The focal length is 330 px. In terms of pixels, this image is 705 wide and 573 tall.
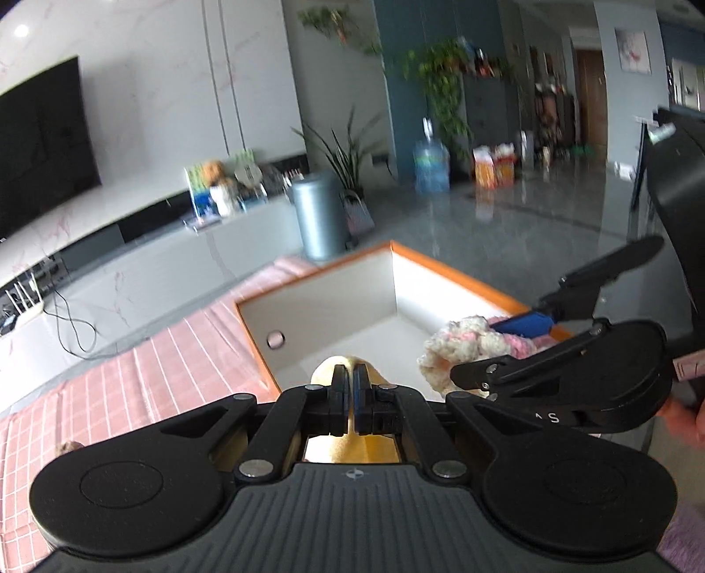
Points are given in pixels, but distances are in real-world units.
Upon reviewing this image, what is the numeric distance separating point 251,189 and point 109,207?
30.89 inches

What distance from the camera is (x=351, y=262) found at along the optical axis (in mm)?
404

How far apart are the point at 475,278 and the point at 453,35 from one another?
2.56 metres

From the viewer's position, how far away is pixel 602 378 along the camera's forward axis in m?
0.09

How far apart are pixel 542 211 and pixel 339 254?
1.42m

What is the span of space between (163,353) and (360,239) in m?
1.44

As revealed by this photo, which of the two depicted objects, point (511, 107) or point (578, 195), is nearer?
point (578, 195)

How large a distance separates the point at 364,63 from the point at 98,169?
6.002ft

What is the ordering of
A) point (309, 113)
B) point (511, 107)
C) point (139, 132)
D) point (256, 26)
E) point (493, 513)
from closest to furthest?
point (493, 513)
point (139, 132)
point (256, 26)
point (309, 113)
point (511, 107)

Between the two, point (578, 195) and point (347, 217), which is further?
point (578, 195)

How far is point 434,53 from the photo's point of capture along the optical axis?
6.738 feet

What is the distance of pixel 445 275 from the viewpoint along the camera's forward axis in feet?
1.16

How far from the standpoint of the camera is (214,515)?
4.5 centimetres

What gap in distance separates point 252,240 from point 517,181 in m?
2.37

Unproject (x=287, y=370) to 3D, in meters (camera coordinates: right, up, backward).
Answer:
(-0.086, -0.097, -0.410)

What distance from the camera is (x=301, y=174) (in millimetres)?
1904

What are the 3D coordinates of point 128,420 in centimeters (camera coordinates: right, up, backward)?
(-31.3, -17.4, -35.1)

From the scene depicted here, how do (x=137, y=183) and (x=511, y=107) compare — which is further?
(x=511, y=107)

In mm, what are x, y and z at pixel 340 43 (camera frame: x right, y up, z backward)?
(-92, 1690, -1742)

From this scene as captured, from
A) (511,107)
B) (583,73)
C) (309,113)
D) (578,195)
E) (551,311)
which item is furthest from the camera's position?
(583,73)

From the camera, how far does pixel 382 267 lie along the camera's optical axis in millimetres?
432

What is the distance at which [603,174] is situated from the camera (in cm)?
284.9

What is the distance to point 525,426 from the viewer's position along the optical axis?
0.07 meters
